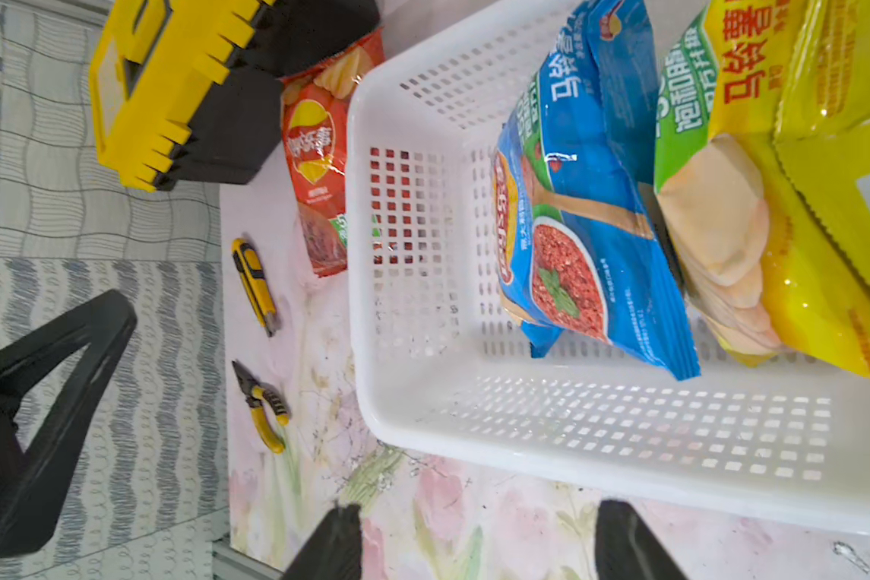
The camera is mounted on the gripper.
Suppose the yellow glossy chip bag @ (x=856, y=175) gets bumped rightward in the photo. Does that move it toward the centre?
no
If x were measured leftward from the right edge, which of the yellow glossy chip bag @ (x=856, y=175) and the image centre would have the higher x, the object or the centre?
the centre
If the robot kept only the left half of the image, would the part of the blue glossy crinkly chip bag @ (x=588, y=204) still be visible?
no
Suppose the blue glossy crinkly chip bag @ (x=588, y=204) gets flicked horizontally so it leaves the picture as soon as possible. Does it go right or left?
right
